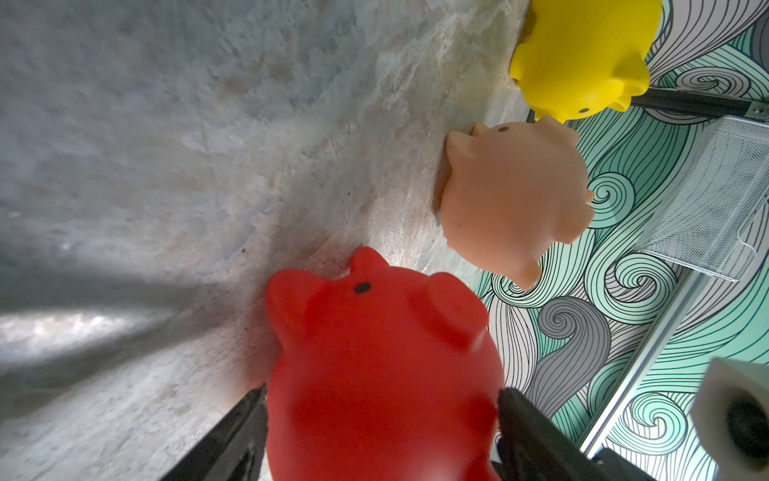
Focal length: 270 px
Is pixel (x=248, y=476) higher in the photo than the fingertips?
no
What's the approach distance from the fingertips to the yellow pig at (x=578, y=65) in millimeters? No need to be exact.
210 mm
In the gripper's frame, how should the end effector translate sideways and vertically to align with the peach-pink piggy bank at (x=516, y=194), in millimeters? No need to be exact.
right 97 mm; up 33 mm
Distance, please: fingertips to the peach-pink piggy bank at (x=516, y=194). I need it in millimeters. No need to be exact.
158 mm
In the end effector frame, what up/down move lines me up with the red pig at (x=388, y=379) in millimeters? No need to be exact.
up 11 mm
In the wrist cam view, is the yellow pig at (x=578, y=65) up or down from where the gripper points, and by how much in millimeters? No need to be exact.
up 113 mm
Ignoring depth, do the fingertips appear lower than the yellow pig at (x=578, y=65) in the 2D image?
yes
